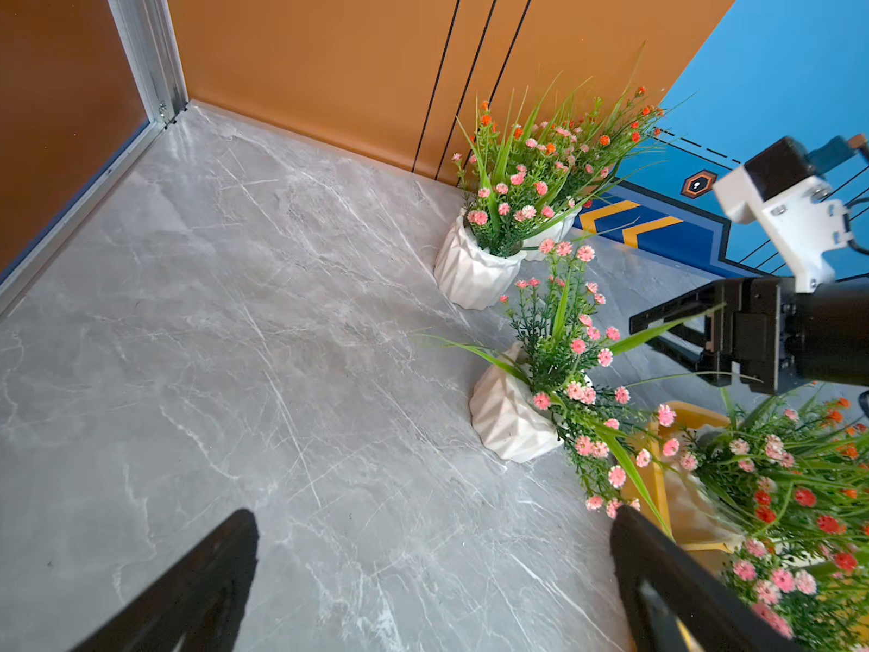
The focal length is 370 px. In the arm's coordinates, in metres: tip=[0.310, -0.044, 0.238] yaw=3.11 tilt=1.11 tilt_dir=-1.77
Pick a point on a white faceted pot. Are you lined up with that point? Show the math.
White faceted pot: pixel (474, 277)
Spot straight below the gripper: (342, 572)
Error right in the image ≈ 0.097 m
Error up in the image ≈ 0.246 m
Image right, in the arm's axes = (cos(yaw), sin(yaw)) = (cos(3.11), sin(3.11)) = (-1.000, 0.032)
Image up, in the arm's axes = (-sin(yaw), cos(yaw)) = (-0.032, -1.000)
Move = error right × image right + error up × image up = 0.097 × (-1.000, 0.032) + 0.246 × (-0.032, -1.000) = (-0.105, -0.243) m
New position = tip + move = (0.310, -0.044) + (-0.105, -0.243) = (0.205, -0.287) m
Distance to move = √((-0.105)² + (-0.243)²) = 0.265 m
Lined up (within 0.02 m)? 0.265 ≥ 0.02, so no
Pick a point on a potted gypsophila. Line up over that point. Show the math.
Potted gypsophila: pixel (533, 173)
Spot straight below the gripper: (342, 572)
Error right in the image ≈ 0.111 m
Error up in the image ≈ 0.277 m
Image right, in the arm's axes = (cos(yaw), sin(yaw)) = (cos(3.11), sin(3.11)) = (-1.000, 0.032)
Image up, in the arm's axes = (-sin(yaw), cos(yaw)) = (-0.032, -1.000)
Move = error right × image right + error up × image up = 0.111 × (-1.000, 0.032) + 0.277 × (-0.032, -1.000) = (-0.120, -0.273) m
New position = tip + move = (0.310, -0.044) + (-0.120, -0.273) = (0.190, -0.317) m
Distance to move = √((-0.120)² + (-0.273)²) = 0.298 m
Lined up before moving (within 0.02 m)? 0.298 ≥ 0.02, so no
